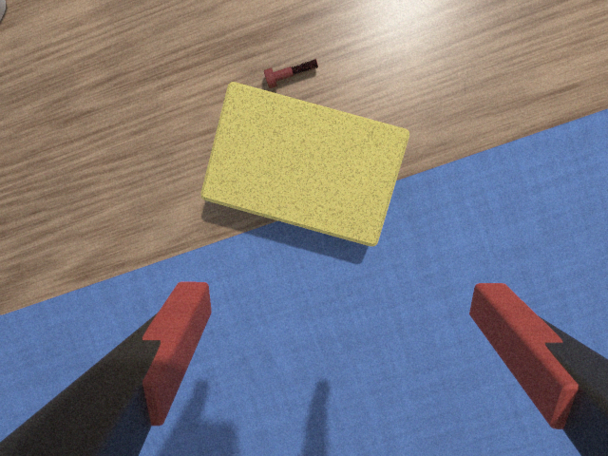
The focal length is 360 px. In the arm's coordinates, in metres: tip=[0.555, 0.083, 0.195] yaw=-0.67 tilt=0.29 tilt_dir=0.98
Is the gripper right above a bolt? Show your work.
Bolt: pixel (288, 72)
Going straight down, the gripper lands at: (325, 238)
Gap right in the picture ≈ -0.024 m
Gap up in the picture ≈ 0.105 m
Picture right, in the arm's axes = (cos(yaw), sin(yaw)) = (cos(-0.67), sin(-0.67)) = (0.784, -0.621)
Picture up, in the arm's axes = (-sin(yaw), cos(yaw)) = (0.621, 0.784)
Move = gap right * picture right + gap up * picture up = -0.024 * (0.784, -0.621) + 0.105 * (0.621, 0.784) = (0.046, 0.097) m
Target = tip + move = (0.555, 0.083) + (0.046, 0.097) = (0.601, 0.180) m
Distance to move = sqrt(0.046^2 + 0.097^2) = 0.107 m
Lined up (within 0.02 m)? 0.107 >= 0.02, so no
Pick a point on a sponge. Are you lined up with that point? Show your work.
Sponge: pixel (304, 163)
Going straight down, the gripper lands at: (325, 238)
Gap right in the picture ≈ -0.014 m
Gap up in the picture ≈ 0.046 m
Picture right, in the arm's axes = (cos(yaw), sin(yaw)) = (cos(-0.67), sin(-0.67)) = (0.784, -0.621)
Picture up, in the arm's axes = (-sin(yaw), cos(yaw)) = (0.621, 0.784)
Move = gap right * picture right + gap up * picture up = -0.014 * (0.784, -0.621) + 0.046 * (0.621, 0.784) = (0.018, 0.045) m
Target = tip + move = (0.555, 0.083) + (0.018, 0.045) = (0.573, 0.128) m
Distance to move = sqrt(0.018^2 + 0.045^2) = 0.048 m
Lined up (within 0.02 m)? 0.048 >= 0.02, so no
